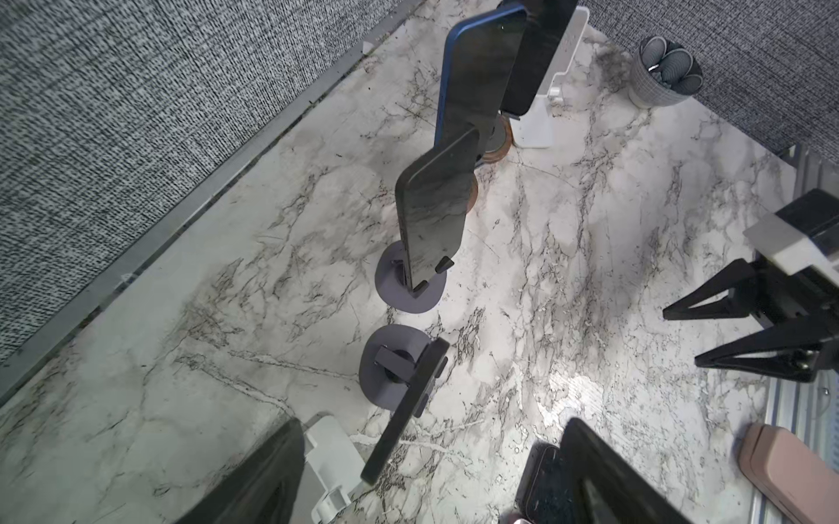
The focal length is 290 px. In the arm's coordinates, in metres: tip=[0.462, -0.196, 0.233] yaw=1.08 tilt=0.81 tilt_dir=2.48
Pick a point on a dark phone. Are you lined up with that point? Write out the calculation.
Dark phone: pixel (485, 39)
Where the gripper would land if it went straight down: (412, 420)
Gap right in the image: about 0.048 m
Gap up in the image: about 0.230 m
Image right, in the arm's axes = (cos(yaw), sin(yaw)) = (cos(1.08), sin(1.08)) = (0.471, 0.882)
Image up, in the arm's axes = (-sin(yaw), cos(yaw)) = (-0.882, 0.471)
Move = gap right * image right + gap up * image up = 0.048 * (0.471, 0.882) + 0.230 * (-0.882, 0.471) = (-0.180, 0.151) m
Goal = tip + move = (0.462, -0.196) + (-0.180, 0.151) = (0.282, -0.045) m
Length of the move = sqrt((-0.180)^2 + 0.151^2) = 0.235 m
Lined up (within 0.02 m)? 0.235 >= 0.02, so no
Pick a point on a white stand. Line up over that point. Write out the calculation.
White stand: pixel (531, 128)
Where the gripper would land if it went straight down: (412, 420)
Gap right in the image: about 0.196 m
Gap up in the image: about 0.343 m
Image right, in the arm's axes = (cos(yaw), sin(yaw)) = (cos(1.08), sin(1.08)) = (0.471, 0.882)
Image up, in the arm's axes = (-sin(yaw), cos(yaw)) = (-0.882, 0.471)
Move = gap right * image right + gap up * image up = 0.196 * (0.471, 0.882) + 0.343 * (-0.882, 0.471) = (-0.210, 0.334) m
Goal = tip + move = (0.462, -0.196) + (-0.210, 0.334) = (0.252, 0.138) m
Length of the move = sqrt((-0.210)^2 + 0.334^2) = 0.395 m
Lined up to begin with (within 0.02 m)? 0.395 >= 0.02, so no
